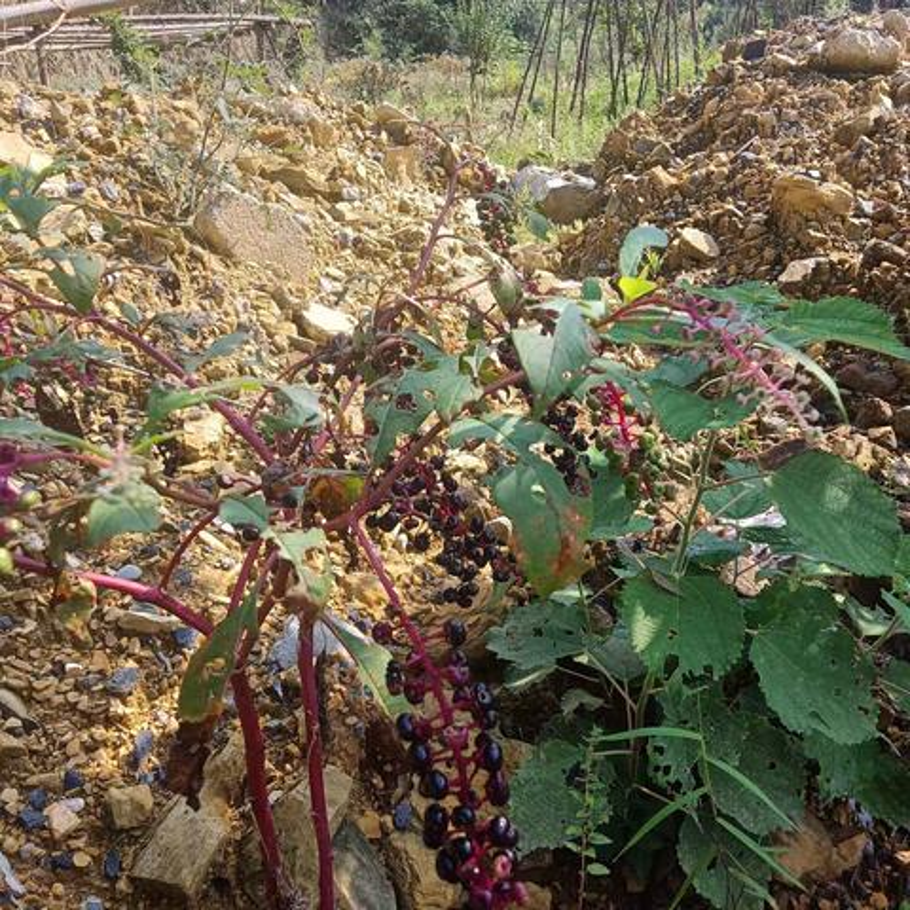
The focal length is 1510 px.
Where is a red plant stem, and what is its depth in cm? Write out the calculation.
Pixel: (416, 651)
Edges: (357, 522), (469, 802)
Size in pixels = sqrt((469 - 357)^2 + (802 - 522)^2) = 302 px
Actual size ≈ 13.0 cm
Distance = focal length * actual size / size in pixels = 1510 * 13.0 / 302 = 65.0 cm
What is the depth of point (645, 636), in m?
0.76
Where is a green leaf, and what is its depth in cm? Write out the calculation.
Pixel: (535, 501)
Edges: (495, 416), (571, 581)
Size in pixels = sqrt((571 - 495)^2 + (581 - 416)^2) = 182 px
Actual size ≈ 7.6 cm
Distance = focal length * actual size / size in pixels = 1510 * 7.6 / 182 = 63.1 cm
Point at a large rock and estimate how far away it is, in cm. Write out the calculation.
Pixel: (194, 833)
Edges: (158, 891), (241, 740)
Size in pixels = sqrt((241 - 158)^2 + (891 - 740)^2) = 172 px
Actual size ≈ 8.9 cm
Distance = focal length * actual size / size in pixels = 1510 * 8.9 / 172 = 78.1 cm
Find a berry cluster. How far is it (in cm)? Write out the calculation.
Pixel: (452, 524)
Edges: (400, 476), (495, 581)
Size in pixels = sqrt((495 - 400)^2 + (581 - 476)^2) = 142 px
Actual size ≈ 7.3 cm
Distance = focal length * actual size / size in pixels = 1510 * 7.3 / 142 = 77.6 cm
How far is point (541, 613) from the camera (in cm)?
88.4
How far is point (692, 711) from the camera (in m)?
0.82
